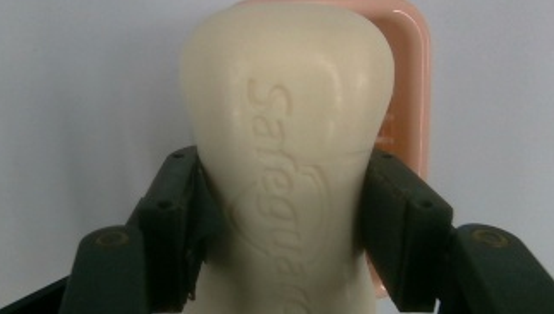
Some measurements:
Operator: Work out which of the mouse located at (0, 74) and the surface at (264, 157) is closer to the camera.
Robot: mouse not found
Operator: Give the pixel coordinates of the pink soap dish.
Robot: (407, 72)
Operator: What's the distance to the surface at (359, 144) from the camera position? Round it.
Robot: 9 cm
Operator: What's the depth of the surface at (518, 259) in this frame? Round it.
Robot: 7 cm
